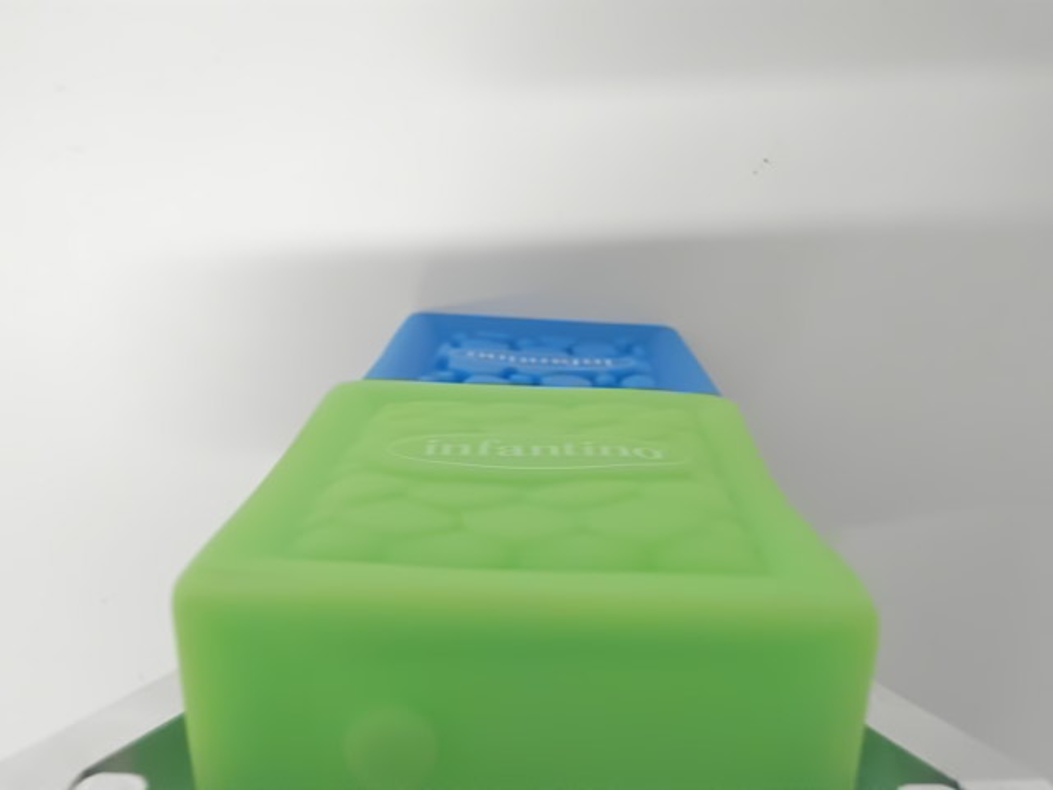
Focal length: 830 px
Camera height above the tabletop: 0.166 metres
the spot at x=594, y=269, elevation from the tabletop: 0.000 metres
